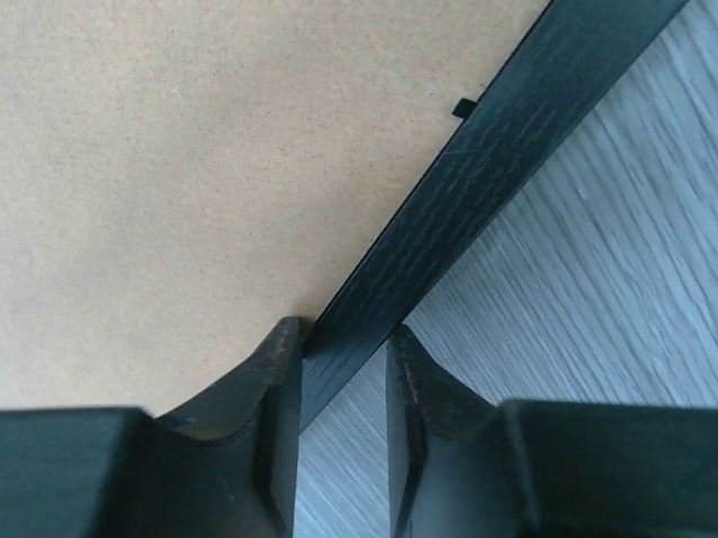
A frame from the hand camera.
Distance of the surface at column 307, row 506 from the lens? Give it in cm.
It's 22.8cm away.
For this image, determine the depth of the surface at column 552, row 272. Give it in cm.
Estimated at 13.5cm.
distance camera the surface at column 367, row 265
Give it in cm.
It's 13.9cm away.
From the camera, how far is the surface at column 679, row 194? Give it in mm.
116mm from the camera.
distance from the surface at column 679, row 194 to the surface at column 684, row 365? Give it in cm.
5.0cm
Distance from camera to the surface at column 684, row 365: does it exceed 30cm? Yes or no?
no
